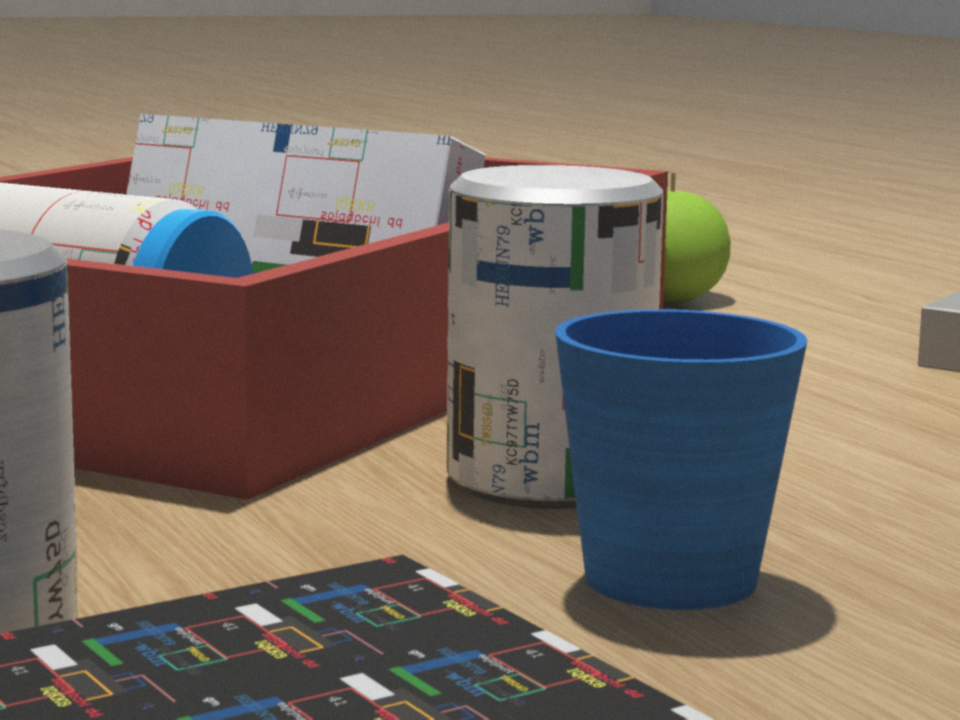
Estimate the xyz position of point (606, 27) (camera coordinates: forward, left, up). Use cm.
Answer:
(410.0, -27.9, 73.4)

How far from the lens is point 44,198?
787 mm

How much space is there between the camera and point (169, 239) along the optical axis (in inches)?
29.43

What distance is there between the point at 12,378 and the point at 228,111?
5.245 feet

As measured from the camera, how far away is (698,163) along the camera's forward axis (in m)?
1.63

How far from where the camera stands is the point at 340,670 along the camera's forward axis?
16.59 inches

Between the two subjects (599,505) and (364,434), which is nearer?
(599,505)

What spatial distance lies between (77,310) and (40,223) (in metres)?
0.12

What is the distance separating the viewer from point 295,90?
2.32m

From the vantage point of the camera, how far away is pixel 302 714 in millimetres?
397

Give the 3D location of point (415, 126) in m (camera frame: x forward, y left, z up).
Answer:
(1.905, 0.066, 0.240)

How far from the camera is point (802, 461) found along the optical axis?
2.294ft

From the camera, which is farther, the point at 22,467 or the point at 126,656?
the point at 22,467

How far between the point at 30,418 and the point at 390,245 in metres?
0.26

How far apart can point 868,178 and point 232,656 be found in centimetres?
119.8

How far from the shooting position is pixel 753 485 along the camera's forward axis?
0.54 m

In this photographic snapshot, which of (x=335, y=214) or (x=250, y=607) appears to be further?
(x=335, y=214)

